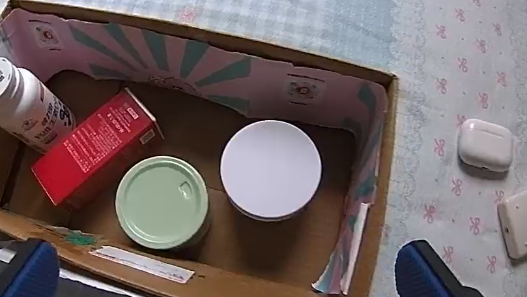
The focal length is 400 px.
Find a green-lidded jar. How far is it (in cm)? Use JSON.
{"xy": [159, 198], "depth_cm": 28.6}
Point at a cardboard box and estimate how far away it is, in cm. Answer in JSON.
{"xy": [203, 83], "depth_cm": 31.9}
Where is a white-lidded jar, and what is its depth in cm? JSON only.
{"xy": [12, 93], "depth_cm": 25.7}
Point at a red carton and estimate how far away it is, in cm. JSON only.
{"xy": [101, 148], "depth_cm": 30.0}
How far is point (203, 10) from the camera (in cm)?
38.3
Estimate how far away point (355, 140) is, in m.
0.319
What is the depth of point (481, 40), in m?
0.346
